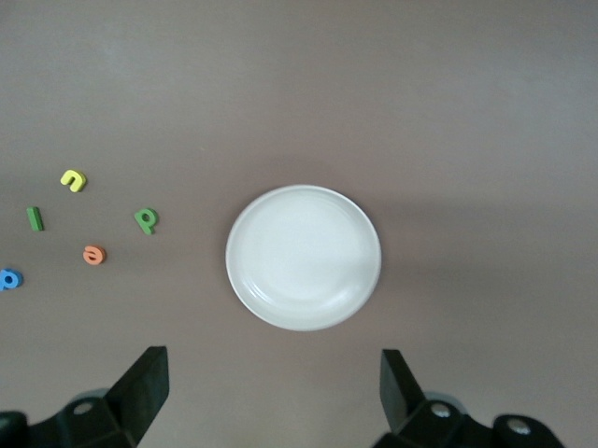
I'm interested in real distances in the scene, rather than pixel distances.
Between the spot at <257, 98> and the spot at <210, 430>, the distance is 19.9 in.
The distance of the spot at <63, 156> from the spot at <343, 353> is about 18.2 in.
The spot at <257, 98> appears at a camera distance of 17.2 in.
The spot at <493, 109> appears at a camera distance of 17.4 in.
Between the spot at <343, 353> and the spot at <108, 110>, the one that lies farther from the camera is the spot at <343, 353>.
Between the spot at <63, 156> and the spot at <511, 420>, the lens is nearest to the spot at <511, 420>.
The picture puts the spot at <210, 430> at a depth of 22.3 in.
